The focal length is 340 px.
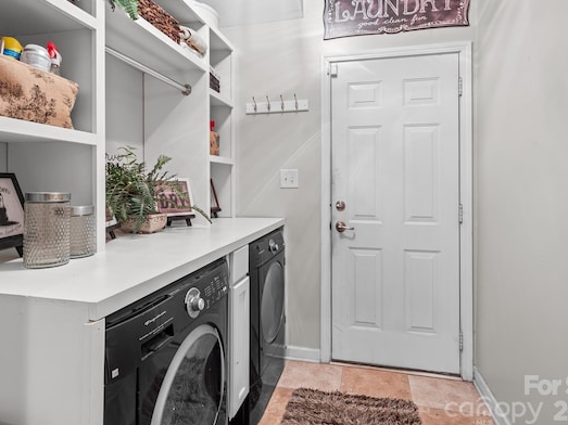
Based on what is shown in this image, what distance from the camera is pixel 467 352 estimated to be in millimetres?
2085

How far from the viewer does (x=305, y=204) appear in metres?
2.31

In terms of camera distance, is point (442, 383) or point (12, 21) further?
point (442, 383)

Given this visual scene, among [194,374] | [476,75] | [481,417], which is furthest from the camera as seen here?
[476,75]

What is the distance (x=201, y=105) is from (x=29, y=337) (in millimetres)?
1541

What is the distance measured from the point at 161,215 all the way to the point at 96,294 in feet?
3.19

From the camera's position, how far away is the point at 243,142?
95.2 inches

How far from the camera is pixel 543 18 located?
4.13 ft

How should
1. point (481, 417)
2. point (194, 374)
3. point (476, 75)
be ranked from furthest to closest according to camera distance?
point (476, 75)
point (481, 417)
point (194, 374)

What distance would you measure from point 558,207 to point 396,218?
1028 mm

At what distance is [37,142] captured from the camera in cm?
121

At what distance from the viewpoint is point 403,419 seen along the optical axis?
5.62 ft

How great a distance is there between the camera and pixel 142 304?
2.74 ft

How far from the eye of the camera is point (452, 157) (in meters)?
2.08

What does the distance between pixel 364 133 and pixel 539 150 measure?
41.0 inches

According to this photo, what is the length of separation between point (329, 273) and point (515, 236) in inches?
43.2

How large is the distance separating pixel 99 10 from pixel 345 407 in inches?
81.6

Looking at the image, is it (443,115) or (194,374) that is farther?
(443,115)

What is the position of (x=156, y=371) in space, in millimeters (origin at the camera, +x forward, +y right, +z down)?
(848, -310, 388)

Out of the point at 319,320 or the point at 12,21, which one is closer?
the point at 12,21

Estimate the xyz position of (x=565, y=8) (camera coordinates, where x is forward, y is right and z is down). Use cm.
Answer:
(112, 94, -69)

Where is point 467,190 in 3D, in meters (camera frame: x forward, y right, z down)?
(2.06, 1.11, -0.14)

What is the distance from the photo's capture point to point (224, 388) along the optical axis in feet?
4.32
